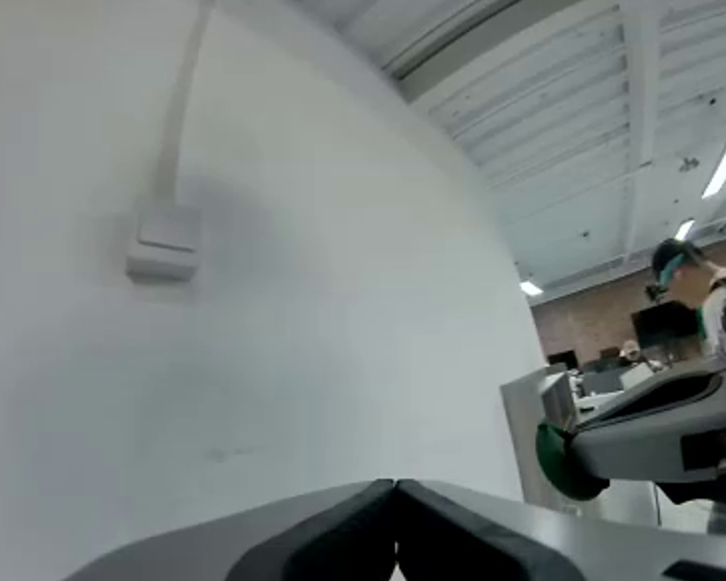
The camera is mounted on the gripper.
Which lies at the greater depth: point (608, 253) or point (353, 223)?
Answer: Point (608, 253).
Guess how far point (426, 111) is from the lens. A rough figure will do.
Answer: Roughly 55 inches.
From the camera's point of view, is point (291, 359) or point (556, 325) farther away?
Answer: Point (556, 325).
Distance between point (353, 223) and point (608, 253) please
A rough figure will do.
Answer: Roughly 177 inches.
